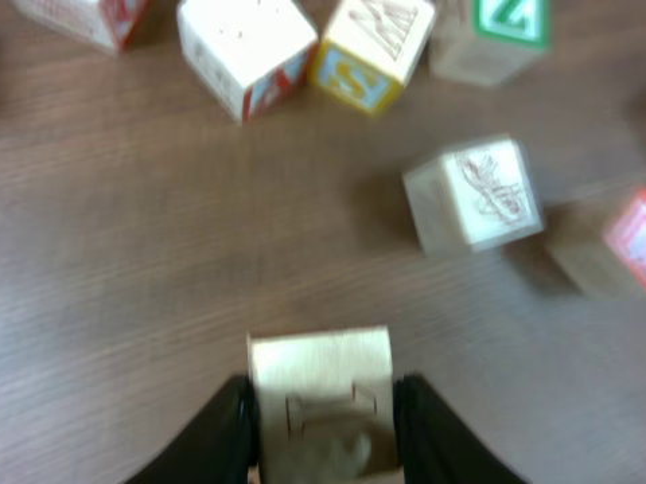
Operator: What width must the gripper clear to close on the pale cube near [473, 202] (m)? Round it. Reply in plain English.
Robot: For the pale cube near [473, 202], the width is 0.04 metres.
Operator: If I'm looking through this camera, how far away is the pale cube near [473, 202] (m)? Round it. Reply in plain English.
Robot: The pale cube near [473, 202] appears at a camera distance of 0.15 metres.
